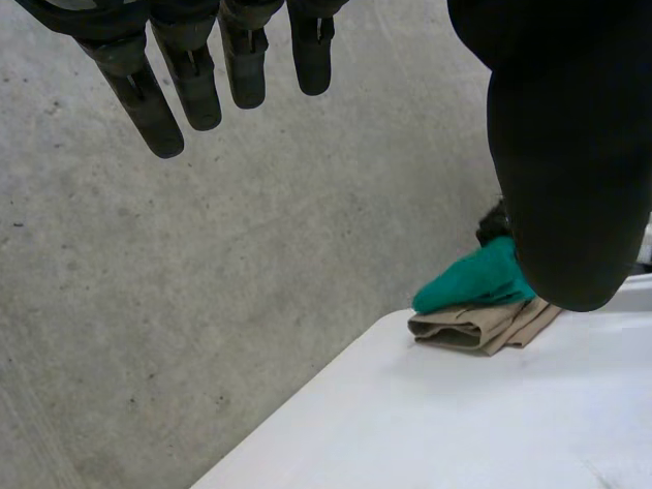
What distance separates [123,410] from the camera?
21.41 inches

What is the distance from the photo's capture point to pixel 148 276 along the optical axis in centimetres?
60.6

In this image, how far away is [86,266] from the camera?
1.815ft

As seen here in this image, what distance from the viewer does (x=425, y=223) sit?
3.771ft

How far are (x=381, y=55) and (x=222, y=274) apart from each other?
857 mm

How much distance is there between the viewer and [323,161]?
0.922m

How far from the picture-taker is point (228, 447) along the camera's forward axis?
0.629m

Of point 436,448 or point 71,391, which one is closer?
point 436,448

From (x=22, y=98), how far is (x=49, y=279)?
25.0 cm

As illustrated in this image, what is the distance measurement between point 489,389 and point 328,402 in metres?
0.258

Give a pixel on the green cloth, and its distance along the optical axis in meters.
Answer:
[473, 282], 0.572 meters

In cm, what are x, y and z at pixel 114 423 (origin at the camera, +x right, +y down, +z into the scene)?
(-28.2, 23.8, 53.3)

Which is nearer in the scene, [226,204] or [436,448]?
[436,448]

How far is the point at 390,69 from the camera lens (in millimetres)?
1205

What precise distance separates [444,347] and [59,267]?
22.34 inches

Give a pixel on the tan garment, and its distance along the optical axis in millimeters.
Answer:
[488, 327], 537 millimeters

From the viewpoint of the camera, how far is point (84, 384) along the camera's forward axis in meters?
0.521

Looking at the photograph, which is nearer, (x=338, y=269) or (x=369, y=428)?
(x=369, y=428)

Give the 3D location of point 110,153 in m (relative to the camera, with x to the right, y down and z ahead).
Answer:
(-0.325, -0.137, 0.608)
